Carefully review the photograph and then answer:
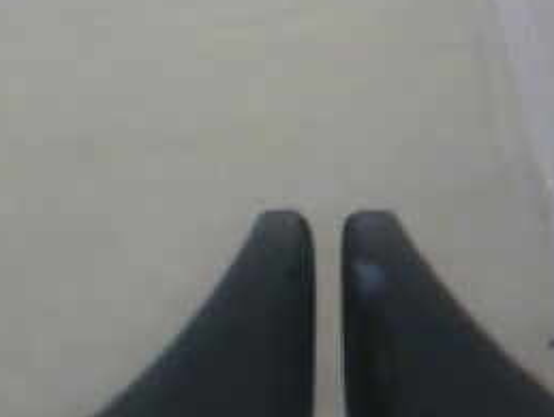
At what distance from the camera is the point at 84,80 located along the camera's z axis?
451 millimetres

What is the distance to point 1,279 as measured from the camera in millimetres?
378

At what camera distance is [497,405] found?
77mm

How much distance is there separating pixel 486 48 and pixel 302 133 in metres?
0.08

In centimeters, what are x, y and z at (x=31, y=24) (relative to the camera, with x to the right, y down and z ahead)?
(-11.5, -8.6, 49.3)

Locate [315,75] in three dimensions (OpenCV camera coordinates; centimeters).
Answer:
(1.5, -5.3, 42.1)

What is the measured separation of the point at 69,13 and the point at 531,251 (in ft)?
0.85

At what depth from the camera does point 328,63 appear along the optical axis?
16.75 inches

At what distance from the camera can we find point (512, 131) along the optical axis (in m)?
0.38

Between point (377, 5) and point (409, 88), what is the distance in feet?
0.20

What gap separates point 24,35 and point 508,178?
243 mm

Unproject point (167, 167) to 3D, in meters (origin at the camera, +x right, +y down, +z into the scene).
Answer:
(-0.041, -0.015, 0.401)

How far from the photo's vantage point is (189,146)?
407mm

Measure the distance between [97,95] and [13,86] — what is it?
1.64 inches

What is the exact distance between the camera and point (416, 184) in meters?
0.37

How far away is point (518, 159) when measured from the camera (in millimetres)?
366

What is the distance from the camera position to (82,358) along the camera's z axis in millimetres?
346
